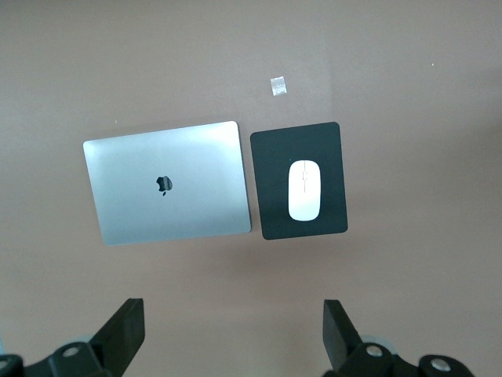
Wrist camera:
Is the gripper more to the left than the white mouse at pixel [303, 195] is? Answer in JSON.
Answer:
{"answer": true}
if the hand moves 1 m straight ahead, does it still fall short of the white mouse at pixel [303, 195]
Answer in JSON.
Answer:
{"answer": false}
